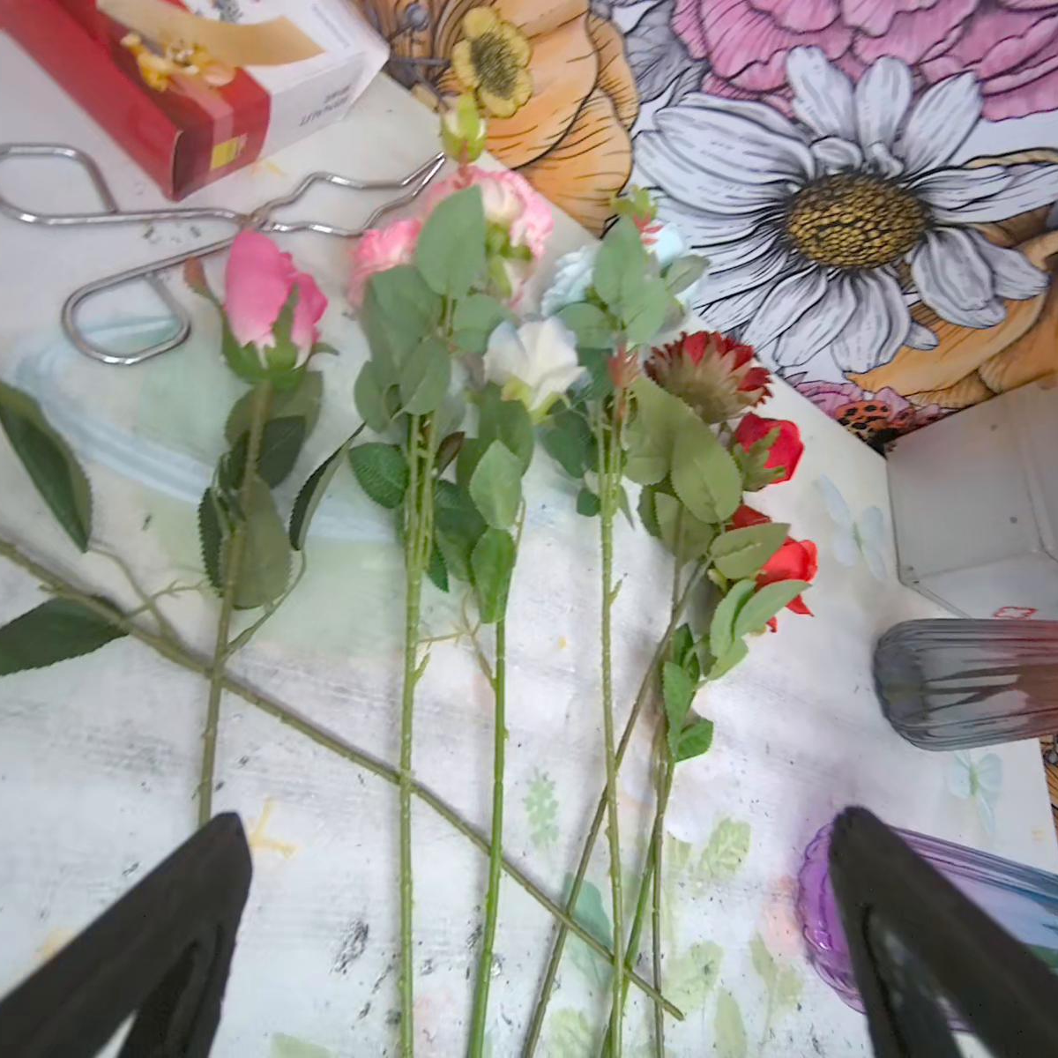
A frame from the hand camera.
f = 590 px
Which way, right or left in the camera view, would the white bloom at (533,365) need to slide to close the horizontal gap with the pink ruffled bloom at (263,277)?
=> Left.
To wedge a folded napkin into the gap between the white bloom at (533,365) and the pink ruffled bloom at (263,277), which side of the pink ruffled bloom at (263,277) should it go against, from the camera's view: left or right?
=> Right.
